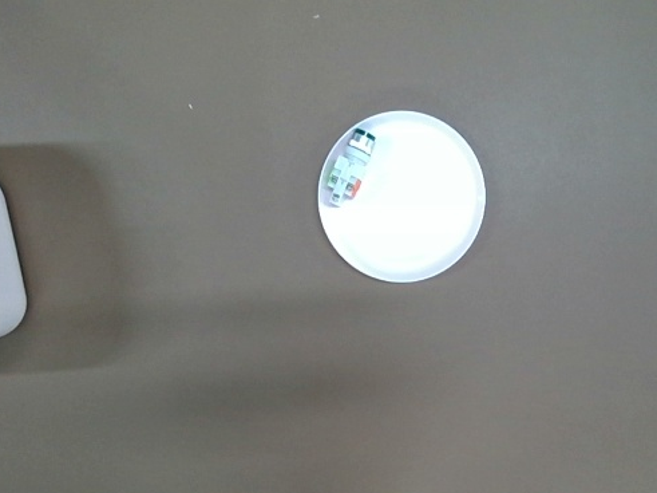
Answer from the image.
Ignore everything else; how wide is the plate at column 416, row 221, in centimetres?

Somewhere near 18.6 centimetres.

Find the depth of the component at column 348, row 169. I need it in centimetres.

54.4 centimetres, roughly.

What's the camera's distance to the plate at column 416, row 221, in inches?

Depth: 23.2 inches.

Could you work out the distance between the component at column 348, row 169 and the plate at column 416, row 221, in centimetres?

roughly 9.7 centimetres

